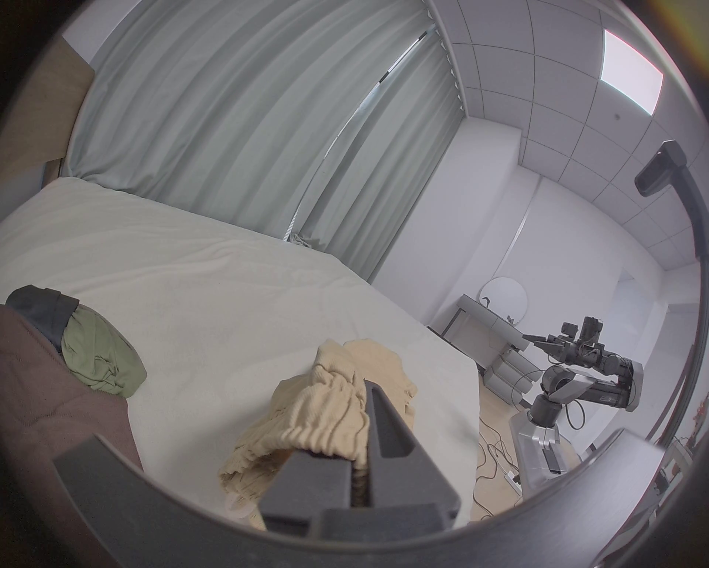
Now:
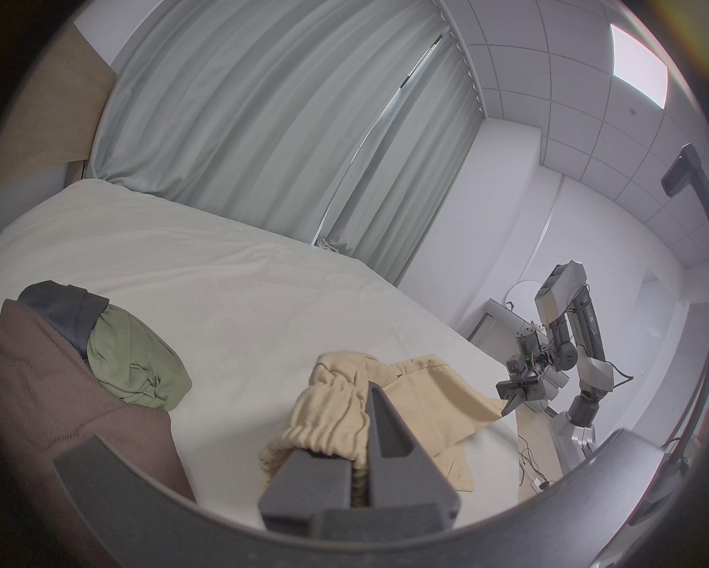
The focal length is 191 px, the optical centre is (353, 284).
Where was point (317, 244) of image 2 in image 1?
[289, 240]
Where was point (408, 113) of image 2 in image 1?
[385, 109]
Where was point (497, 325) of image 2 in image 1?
[471, 320]
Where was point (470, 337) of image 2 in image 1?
[443, 333]
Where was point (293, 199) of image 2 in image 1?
[264, 194]
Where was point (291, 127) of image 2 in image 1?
[263, 122]
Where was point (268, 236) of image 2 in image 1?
[237, 232]
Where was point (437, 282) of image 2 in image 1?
[412, 278]
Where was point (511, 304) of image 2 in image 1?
[487, 300]
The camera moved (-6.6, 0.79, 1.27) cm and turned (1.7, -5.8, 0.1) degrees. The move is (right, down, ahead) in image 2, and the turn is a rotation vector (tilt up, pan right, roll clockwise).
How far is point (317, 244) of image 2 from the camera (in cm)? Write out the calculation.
Match in image 1: (289, 240)
Lens distortion: small
Without the rotation = (289, 240) rotated by (-1.7, 5.8, -0.1) degrees = (310, 247)
Parallax in x = 310 - 317 = -7 px, too small to triangulate
Depth ≈ 140.9 cm
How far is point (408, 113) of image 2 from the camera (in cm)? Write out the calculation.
Match in image 1: (385, 109)
Lens distortion: too large to triangulate
Depth ≈ 113.5 cm
